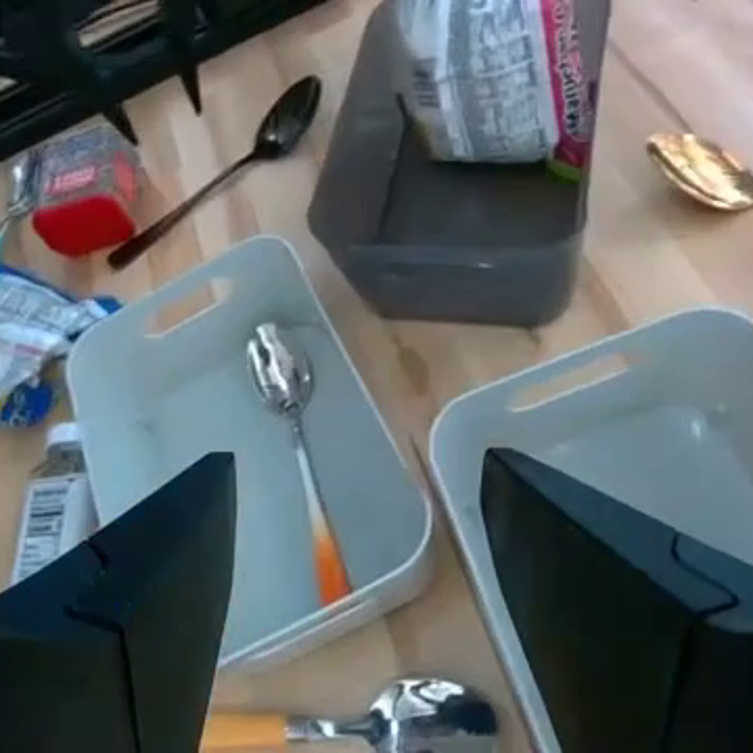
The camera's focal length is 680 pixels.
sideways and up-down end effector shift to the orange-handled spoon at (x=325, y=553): Left by 0.2 centimetres and down by 15.4 centimetres
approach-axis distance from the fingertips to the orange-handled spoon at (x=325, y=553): 20.2 centimetres
